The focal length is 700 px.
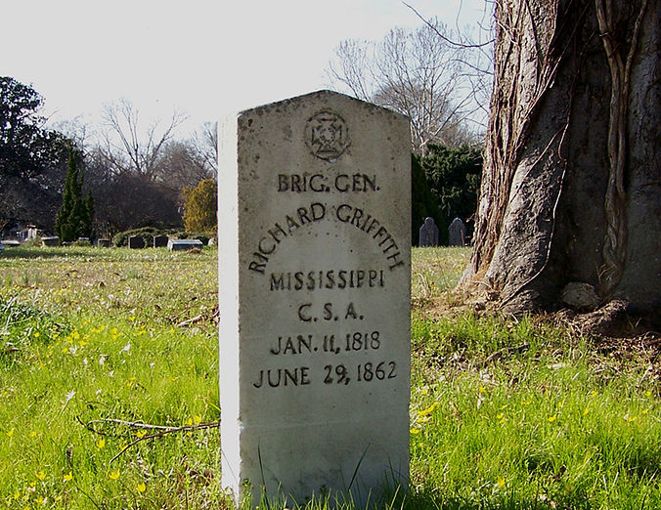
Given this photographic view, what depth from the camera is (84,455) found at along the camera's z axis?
3.06m

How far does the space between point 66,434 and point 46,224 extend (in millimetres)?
35130

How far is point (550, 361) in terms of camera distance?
460 cm

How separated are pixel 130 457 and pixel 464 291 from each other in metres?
3.40

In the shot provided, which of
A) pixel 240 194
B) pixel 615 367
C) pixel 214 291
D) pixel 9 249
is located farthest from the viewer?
pixel 9 249

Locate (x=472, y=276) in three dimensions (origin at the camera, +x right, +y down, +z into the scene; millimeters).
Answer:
(1208, 187, 5948)

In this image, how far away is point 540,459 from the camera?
3210 millimetres

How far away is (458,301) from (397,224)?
9.95ft

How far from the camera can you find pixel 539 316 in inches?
203

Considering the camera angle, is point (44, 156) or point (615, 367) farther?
point (44, 156)

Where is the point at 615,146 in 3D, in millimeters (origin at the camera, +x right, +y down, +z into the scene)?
(2088, -798, 5146)

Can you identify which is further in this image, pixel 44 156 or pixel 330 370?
pixel 44 156

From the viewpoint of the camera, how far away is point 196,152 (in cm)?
5387

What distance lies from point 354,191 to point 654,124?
3.33 metres

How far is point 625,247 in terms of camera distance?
16.9 ft

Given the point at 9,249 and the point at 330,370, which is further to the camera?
the point at 9,249

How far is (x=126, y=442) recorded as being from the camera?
3.31 meters

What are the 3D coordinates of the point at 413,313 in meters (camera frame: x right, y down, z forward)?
(0.68, 0.48, 5.73)

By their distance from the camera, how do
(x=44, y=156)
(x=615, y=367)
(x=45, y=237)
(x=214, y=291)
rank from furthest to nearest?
(x=44, y=156)
(x=45, y=237)
(x=214, y=291)
(x=615, y=367)

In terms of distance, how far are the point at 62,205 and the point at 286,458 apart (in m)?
34.0

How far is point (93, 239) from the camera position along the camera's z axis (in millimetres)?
34760

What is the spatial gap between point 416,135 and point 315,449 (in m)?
40.3

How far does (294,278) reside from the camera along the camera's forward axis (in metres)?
2.67
